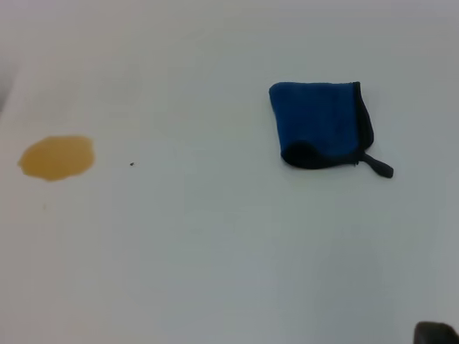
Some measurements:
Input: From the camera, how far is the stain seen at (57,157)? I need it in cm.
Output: approx. 59.8 centimeters
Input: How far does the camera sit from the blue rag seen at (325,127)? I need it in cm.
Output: approx. 60.3 centimeters
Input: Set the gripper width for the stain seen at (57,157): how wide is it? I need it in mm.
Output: approx. 81 millimeters
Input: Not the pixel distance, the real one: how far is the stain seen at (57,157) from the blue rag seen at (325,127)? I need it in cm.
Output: approx. 30.2 centimeters
